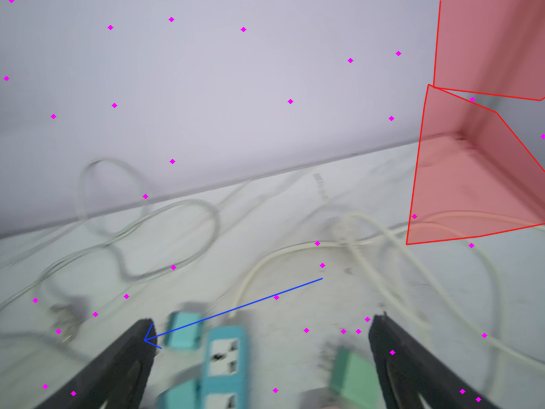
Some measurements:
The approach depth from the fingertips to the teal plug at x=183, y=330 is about 5.4 inches.
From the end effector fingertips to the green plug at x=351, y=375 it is 8.6 inches.
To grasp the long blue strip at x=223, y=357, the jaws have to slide left.
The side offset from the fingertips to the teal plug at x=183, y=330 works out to 3.9 inches left.
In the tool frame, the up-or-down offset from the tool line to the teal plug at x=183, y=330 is 7.8 inches down.
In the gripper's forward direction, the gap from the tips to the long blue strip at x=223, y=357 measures 4.0 inches.
